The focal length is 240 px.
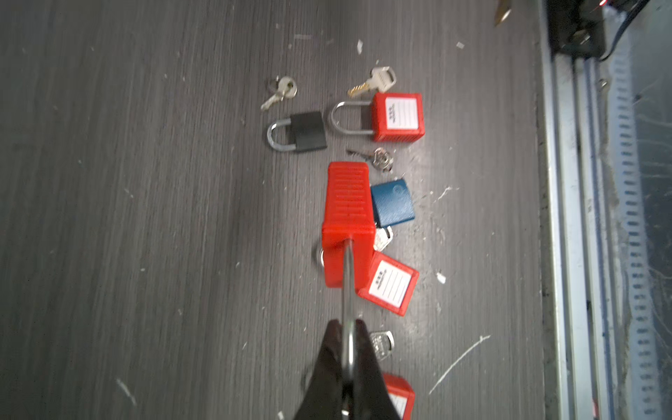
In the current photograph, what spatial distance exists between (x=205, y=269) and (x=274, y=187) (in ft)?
0.28

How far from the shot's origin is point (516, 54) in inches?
10.75

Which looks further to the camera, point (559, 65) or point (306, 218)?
point (559, 65)

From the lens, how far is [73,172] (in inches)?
7.29

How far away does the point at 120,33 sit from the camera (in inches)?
7.94

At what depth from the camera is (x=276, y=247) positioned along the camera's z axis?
0.21 metres

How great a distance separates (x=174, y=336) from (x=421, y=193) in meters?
0.24

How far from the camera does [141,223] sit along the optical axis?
0.19 metres

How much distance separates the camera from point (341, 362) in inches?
2.62

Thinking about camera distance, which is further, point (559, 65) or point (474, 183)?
point (559, 65)

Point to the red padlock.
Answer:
(347,203)

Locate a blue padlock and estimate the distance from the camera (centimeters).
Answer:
[394,203], 21.3 centimeters

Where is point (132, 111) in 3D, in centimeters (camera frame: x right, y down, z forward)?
(-17.9, -7.0, 19.7)

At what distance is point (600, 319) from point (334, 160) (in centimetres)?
32.8

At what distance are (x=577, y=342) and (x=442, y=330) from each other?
0.508ft

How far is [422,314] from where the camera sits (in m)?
0.22

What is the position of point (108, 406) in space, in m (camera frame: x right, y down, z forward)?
(-0.176, 0.143, 0.174)

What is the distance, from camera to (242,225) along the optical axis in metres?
0.20

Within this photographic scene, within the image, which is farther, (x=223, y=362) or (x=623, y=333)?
(x=623, y=333)
